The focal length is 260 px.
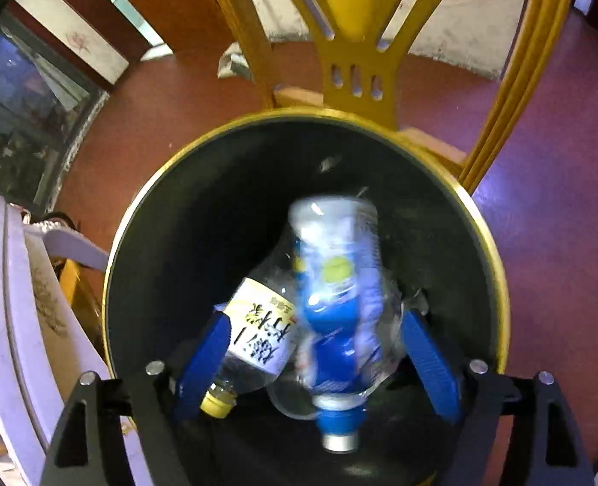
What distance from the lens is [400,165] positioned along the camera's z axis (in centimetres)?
12.6

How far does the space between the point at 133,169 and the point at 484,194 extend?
65.74 inches

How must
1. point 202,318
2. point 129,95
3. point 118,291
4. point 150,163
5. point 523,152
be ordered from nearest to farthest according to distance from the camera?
point 118,291 < point 202,318 < point 523,152 < point 150,163 < point 129,95

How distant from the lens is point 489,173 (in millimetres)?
698

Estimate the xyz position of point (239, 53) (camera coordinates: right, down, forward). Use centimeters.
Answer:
(-33.3, -99.1, 109.4)

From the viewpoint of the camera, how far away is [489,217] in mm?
674

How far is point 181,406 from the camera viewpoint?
2.49 inches

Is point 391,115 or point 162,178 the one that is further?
point 391,115

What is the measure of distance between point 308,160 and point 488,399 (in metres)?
0.159

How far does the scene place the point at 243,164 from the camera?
0.174 metres

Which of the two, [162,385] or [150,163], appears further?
[150,163]

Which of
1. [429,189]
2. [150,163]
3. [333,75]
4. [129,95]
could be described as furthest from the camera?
[129,95]

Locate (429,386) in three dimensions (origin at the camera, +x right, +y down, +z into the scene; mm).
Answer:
(47, 53, 78)

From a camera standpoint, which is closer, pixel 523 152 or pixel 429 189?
pixel 429 189

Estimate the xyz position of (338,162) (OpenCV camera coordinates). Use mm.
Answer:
(24, -50, 158)

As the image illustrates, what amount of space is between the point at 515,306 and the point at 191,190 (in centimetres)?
88.4

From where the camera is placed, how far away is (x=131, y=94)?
1.561m

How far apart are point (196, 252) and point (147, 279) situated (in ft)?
0.166

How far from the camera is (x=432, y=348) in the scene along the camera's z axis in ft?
0.262

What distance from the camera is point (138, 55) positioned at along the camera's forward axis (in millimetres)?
1744

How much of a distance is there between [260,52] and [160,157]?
3.527ft

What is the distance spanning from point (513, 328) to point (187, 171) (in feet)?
2.951

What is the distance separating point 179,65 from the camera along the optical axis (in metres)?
1.406
